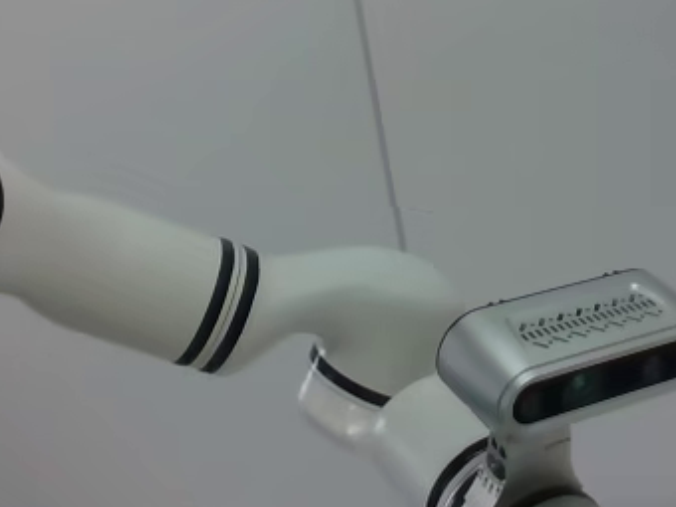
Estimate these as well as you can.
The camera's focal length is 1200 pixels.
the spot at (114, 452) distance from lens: 0.831 meters.
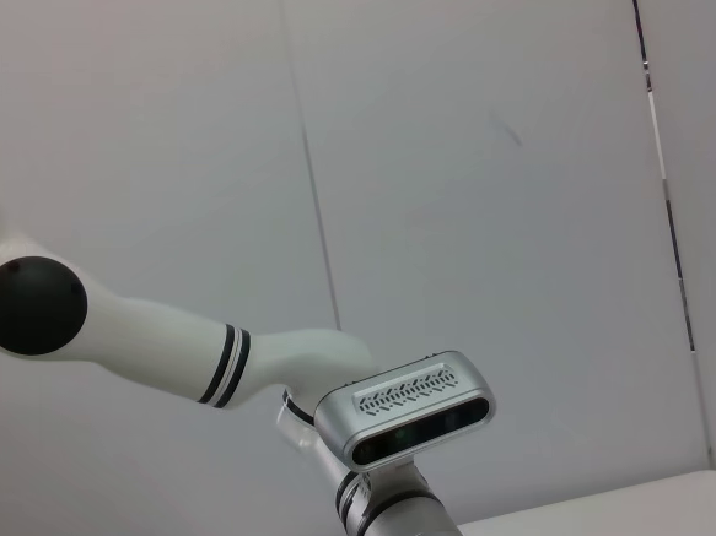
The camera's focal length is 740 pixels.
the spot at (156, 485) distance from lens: 0.804 meters.
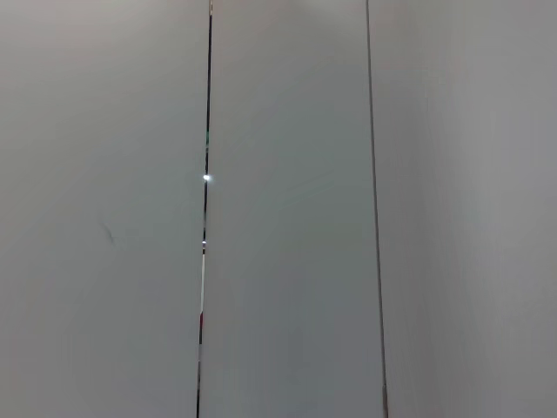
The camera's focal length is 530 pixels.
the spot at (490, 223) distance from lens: 0.701 meters.
